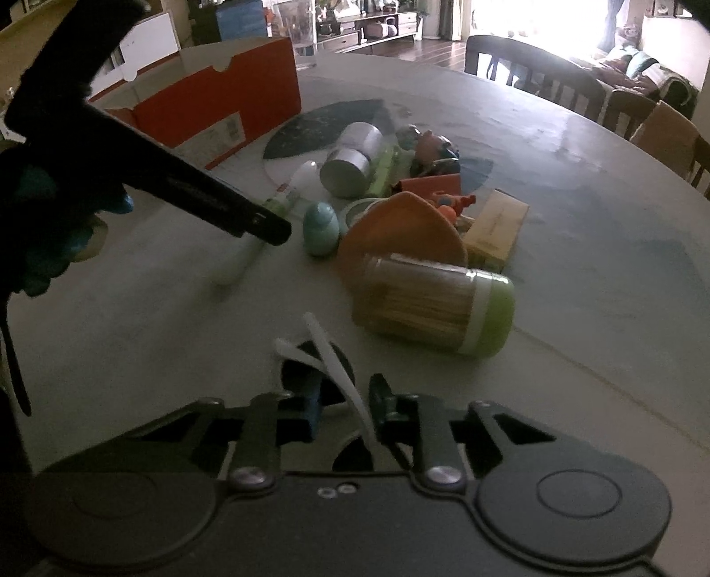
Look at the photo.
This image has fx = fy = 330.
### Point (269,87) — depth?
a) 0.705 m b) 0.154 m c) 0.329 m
c

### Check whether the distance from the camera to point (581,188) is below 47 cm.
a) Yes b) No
a

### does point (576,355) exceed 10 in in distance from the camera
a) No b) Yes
a

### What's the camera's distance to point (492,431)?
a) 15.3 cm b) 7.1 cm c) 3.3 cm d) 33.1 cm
b

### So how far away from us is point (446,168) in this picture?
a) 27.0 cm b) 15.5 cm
a

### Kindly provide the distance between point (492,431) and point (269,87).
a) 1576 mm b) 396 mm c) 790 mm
b

